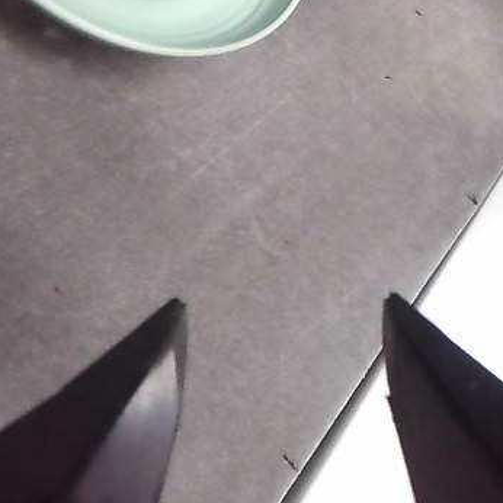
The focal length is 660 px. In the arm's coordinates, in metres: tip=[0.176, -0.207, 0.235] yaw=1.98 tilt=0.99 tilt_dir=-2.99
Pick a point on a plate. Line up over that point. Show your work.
Plate: pixel (175, 12)
Where the gripper would land: (114, 477)
Gap right in the picture ≈ -0.003 m
Gap up in the picture ≈ 0.262 m
Picture right, in the arm's axes = (cos(yaw), sin(yaw)) = (cos(1.98), sin(1.98)) = (-0.398, 0.917)
Picture up, in the arm's axes = (-sin(yaw), cos(yaw)) = (-0.917, -0.398)
Move = gap right * picture right + gap up * picture up = -0.003 * (-0.398, 0.917) + 0.262 * (-0.917, -0.398) = (-0.239, -0.107) m
Target = tip + move = (0.176, -0.207) + (-0.239, -0.107) = (-0.063, -0.314) m
Length of the move = sqrt((-0.239)^2 + (-0.107)^2) = 0.262 m
Lined up to begin with (within 0.02 m)? 0.262 >= 0.02, so no
